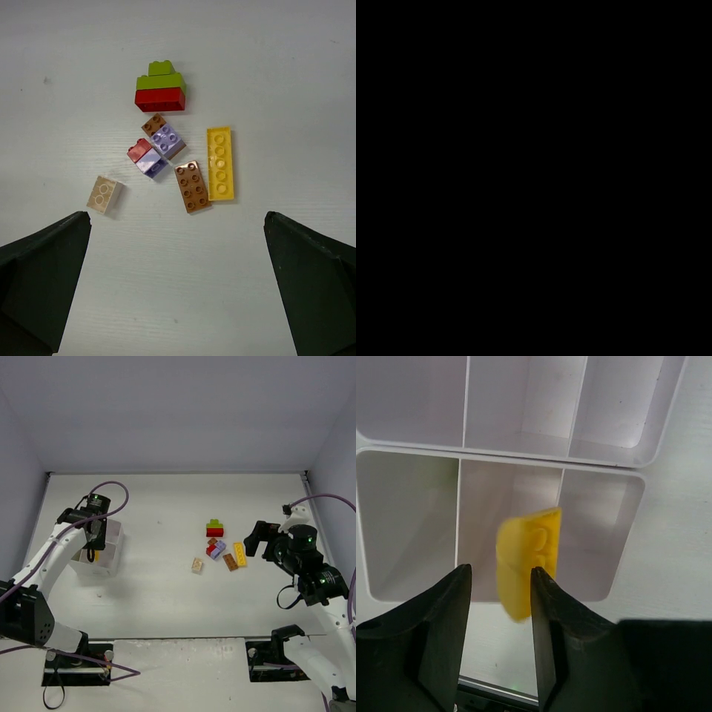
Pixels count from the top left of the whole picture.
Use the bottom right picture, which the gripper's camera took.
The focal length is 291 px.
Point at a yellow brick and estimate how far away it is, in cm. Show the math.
Position in the image: (527, 560)
Opposite edges: (521, 620), (529, 514)
Apparent size = sqrt((529 - 521)^2 + (620 - 514)^2) = 106 px
Actual size ≈ 5.8 cm
Depth = focal length * actual size / apparent size = 291 * 5.8 / 106 = 15.9 cm
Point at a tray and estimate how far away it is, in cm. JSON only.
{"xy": [408, 527], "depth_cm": 19.7}
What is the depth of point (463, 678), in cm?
38.5
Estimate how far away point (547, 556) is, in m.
0.157
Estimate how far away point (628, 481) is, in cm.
23.0
